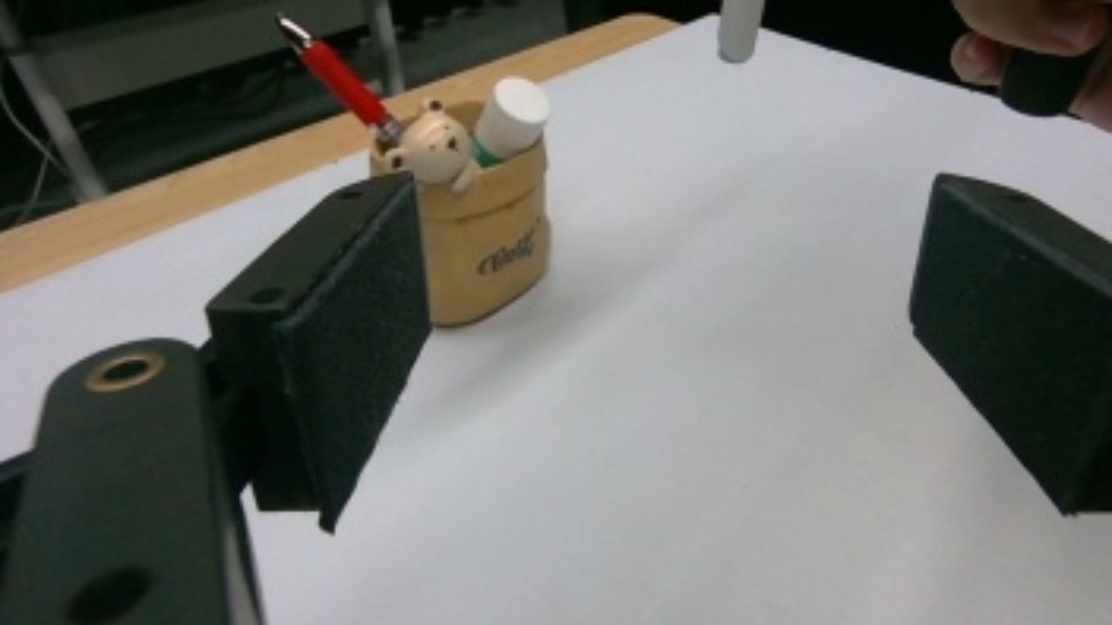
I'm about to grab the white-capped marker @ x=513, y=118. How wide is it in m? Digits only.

0.026

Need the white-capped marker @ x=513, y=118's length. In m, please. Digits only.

0.038

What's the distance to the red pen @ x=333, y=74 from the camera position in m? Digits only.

0.281

